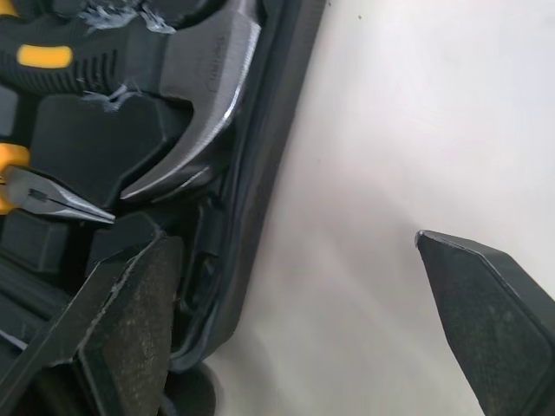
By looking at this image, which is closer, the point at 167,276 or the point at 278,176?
the point at 167,276

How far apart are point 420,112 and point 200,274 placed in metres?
0.09

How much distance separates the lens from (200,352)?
10.7 cm

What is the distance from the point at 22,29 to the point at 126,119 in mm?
72

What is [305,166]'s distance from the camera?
117 mm

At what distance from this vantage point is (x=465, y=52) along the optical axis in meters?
0.10

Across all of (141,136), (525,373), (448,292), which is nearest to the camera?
(525,373)

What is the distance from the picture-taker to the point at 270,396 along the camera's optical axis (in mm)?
121

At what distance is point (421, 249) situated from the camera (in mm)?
94

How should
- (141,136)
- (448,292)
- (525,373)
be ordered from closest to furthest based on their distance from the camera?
(525,373) < (448,292) < (141,136)

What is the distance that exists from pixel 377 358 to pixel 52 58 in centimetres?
15.9

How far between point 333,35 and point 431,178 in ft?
0.19

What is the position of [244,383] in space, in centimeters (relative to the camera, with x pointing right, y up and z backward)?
(-1.1, -6.4, -12.5)

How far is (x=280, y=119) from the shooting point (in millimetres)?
107

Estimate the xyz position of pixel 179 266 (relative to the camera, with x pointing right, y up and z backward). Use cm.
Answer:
(-2.6, -1.6, -9.5)

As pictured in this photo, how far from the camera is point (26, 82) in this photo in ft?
0.47

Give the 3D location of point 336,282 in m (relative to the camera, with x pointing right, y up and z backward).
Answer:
(0.020, -0.024, -0.112)

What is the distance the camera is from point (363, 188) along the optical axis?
110 millimetres

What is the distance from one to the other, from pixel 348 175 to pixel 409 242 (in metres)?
0.03

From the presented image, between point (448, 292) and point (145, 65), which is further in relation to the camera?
point (145, 65)

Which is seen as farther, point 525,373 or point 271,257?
point 271,257

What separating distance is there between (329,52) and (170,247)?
81 millimetres

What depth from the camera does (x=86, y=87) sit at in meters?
0.13
